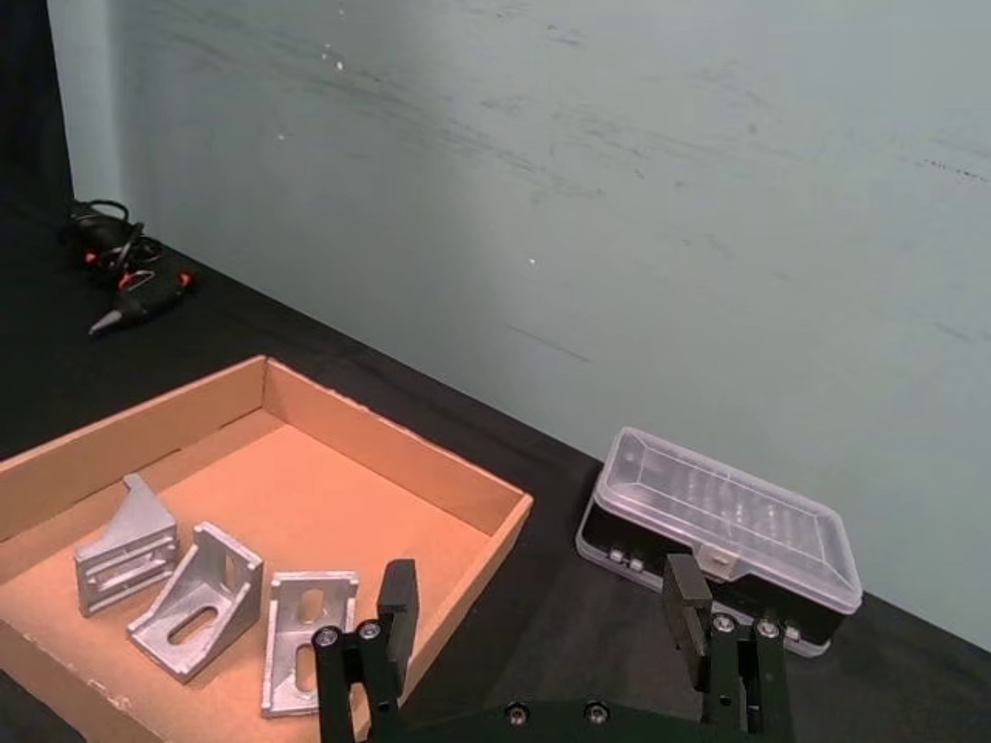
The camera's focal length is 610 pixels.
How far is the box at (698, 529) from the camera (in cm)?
32.8
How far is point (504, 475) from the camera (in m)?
0.425
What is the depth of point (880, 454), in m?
0.627
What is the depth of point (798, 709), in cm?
31.8
